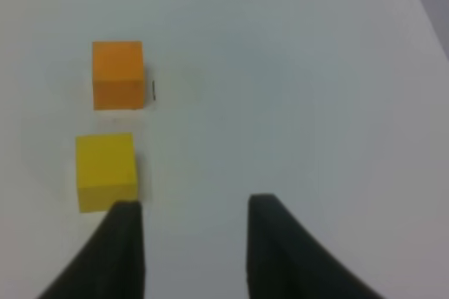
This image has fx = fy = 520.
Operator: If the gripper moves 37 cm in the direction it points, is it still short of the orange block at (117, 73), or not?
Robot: No
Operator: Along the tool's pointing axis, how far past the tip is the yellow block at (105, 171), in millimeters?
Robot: The yellow block at (105, 171) is 202 mm ahead.
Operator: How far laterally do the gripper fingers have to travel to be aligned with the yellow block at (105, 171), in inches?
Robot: Around 1.8 in to the left.
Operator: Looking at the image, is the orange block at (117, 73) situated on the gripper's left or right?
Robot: Pretty sure it's left.
